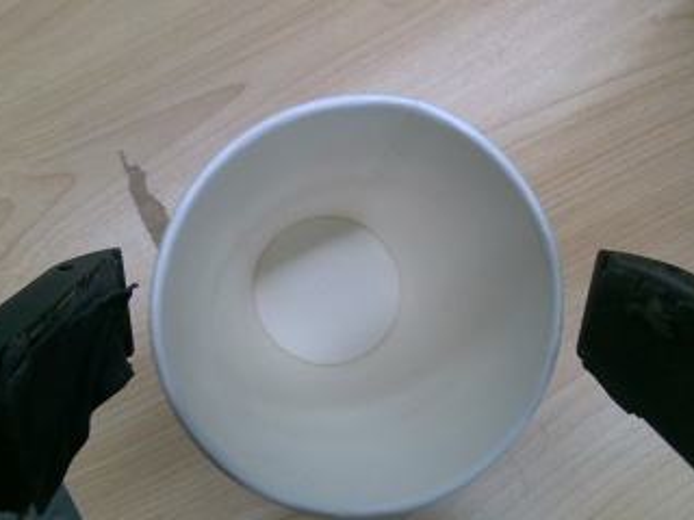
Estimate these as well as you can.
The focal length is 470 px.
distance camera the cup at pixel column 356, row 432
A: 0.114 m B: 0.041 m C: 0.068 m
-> A
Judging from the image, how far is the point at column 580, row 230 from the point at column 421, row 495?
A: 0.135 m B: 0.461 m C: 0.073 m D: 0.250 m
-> A
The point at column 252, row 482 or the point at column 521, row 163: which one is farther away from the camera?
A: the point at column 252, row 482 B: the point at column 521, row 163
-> B
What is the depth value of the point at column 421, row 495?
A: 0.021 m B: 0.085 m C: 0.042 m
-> B
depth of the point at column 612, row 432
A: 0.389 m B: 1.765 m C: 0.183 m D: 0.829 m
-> C
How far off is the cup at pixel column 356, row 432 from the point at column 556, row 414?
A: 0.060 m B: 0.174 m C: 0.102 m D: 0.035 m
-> C
